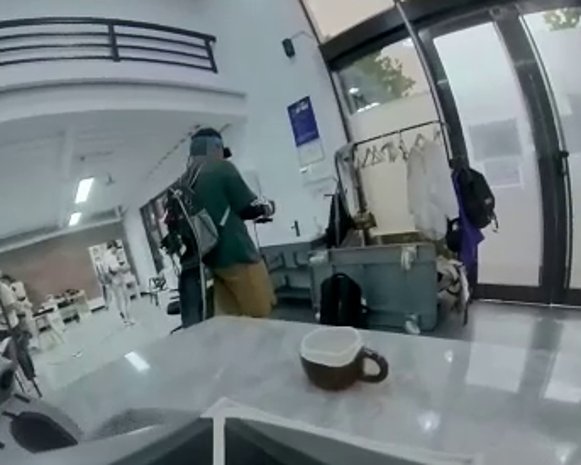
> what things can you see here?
there's a brown mug on a shiny table, a person in a green shirt, a clothes rack, some bags, a big grey bin and glass doors.
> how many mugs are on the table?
just one
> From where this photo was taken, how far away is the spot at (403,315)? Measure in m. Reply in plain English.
Looks like 2.00 meters.
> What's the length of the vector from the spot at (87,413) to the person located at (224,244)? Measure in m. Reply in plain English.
Best guess: 1.15 meters.
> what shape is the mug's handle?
it's a curved loop.
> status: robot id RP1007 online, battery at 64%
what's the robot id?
the robot id is RP1007.
